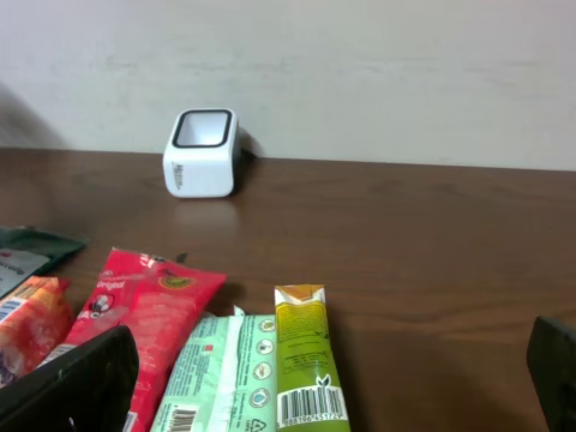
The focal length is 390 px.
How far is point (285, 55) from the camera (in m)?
0.55
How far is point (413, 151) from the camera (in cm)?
60.3
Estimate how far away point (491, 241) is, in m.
0.43
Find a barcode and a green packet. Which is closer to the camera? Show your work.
Barcode: pixel (309, 403), depth ≈ 19.9 cm
Green packet: pixel (221, 389), depth ≈ 24.8 cm
Depths: 19.9 < 24.8
Closer: barcode
